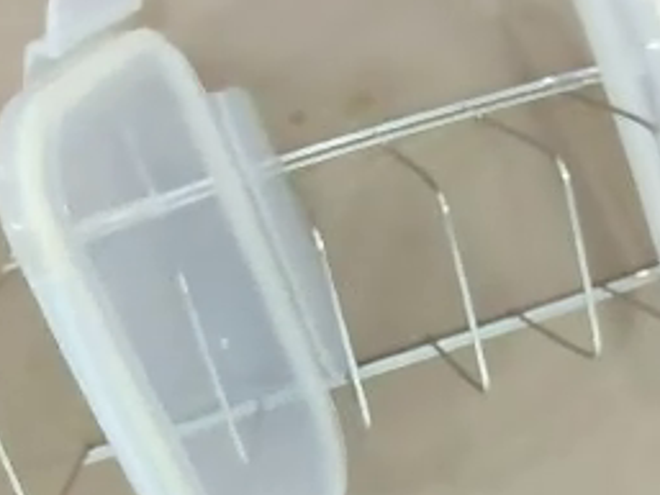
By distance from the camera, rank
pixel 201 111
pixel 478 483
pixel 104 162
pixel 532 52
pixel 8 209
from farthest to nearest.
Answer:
pixel 478 483 > pixel 532 52 > pixel 201 111 > pixel 104 162 > pixel 8 209

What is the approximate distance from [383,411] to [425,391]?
0.019m

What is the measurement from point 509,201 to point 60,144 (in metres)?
0.207

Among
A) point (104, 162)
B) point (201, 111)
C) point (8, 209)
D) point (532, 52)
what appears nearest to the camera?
point (8, 209)

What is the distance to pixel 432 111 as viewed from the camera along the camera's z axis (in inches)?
14.17

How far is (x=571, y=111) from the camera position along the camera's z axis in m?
0.366

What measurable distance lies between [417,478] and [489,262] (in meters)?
0.098

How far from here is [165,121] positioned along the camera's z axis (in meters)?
0.301

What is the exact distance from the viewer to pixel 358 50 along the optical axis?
0.354 m

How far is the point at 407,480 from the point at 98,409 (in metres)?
0.214

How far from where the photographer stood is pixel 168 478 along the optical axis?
21.5 cm

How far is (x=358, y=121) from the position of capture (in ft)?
1.179

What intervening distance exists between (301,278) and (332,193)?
3.5 cm

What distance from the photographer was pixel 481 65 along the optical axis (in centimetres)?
36.0

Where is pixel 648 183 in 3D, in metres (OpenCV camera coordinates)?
(0.129, -0.028, 0.366)

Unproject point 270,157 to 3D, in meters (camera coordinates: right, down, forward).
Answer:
(-0.023, -0.034, 0.355)

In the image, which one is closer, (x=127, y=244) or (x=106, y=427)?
(x=106, y=427)

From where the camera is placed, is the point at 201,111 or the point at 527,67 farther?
the point at 527,67

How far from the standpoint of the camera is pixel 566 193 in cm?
37.2

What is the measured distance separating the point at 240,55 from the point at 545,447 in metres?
0.210

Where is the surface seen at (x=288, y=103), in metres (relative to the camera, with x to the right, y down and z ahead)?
(-0.016, -0.055, 0.356)

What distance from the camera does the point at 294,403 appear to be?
14.03 inches

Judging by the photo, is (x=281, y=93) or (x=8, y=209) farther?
(x=281, y=93)
